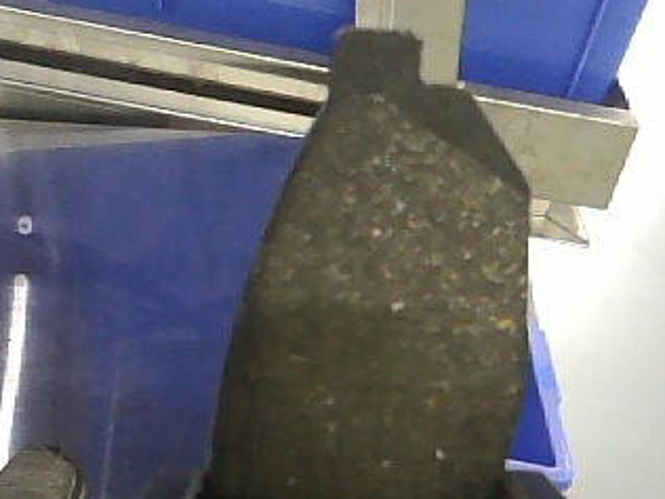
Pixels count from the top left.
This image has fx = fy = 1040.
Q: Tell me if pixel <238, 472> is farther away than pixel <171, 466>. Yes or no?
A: No.
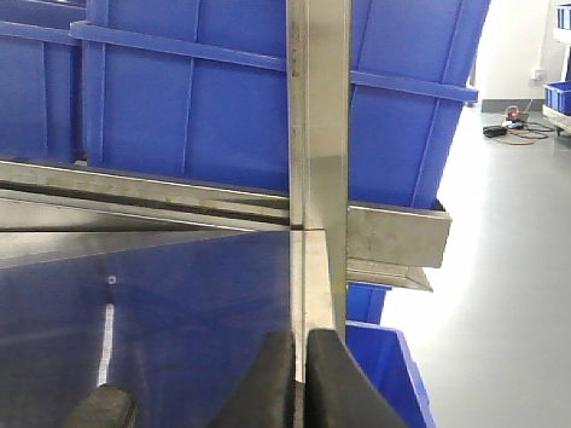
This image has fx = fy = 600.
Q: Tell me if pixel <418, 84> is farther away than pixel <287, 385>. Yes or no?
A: Yes.
